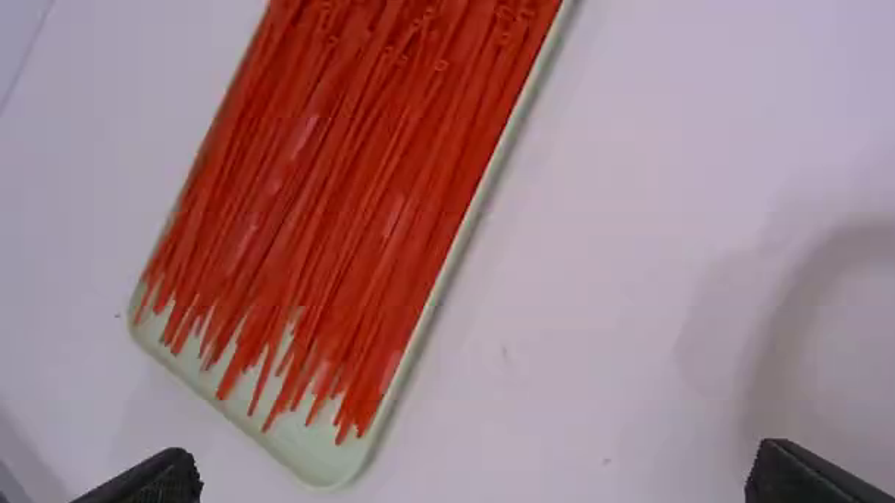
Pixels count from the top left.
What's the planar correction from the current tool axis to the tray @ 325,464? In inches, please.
3.6 to the left; 7.4 down
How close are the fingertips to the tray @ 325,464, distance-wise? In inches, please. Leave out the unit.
11.1
